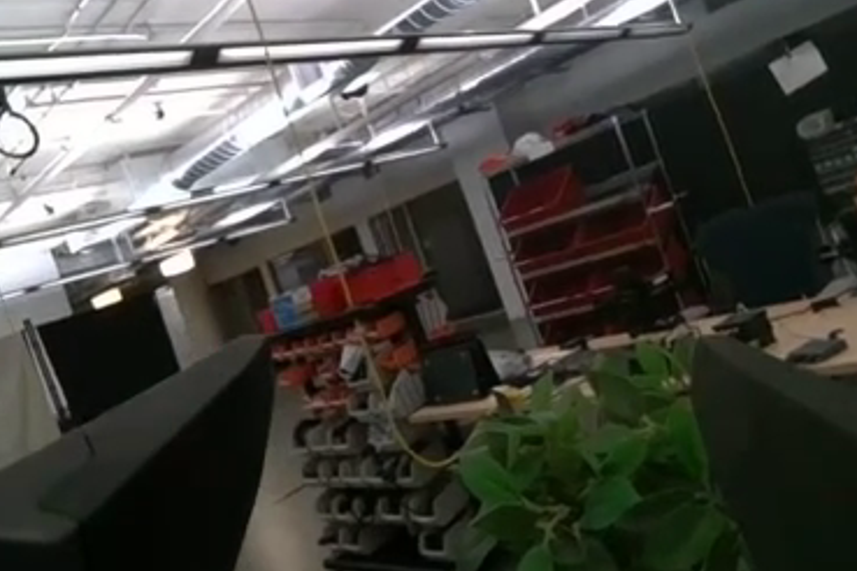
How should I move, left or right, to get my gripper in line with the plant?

Should be right.

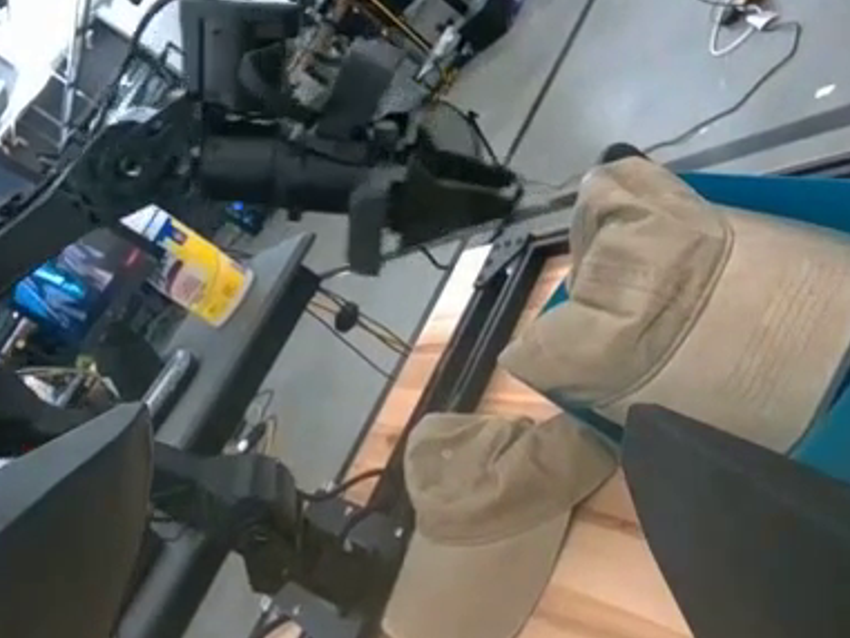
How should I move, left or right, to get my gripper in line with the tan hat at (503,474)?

Should be right.

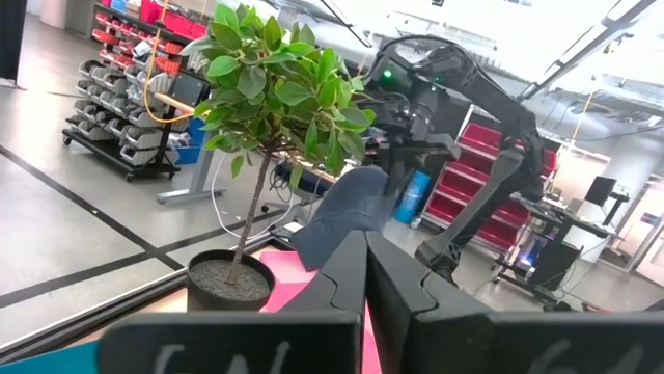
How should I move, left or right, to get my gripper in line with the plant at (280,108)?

Should be left.

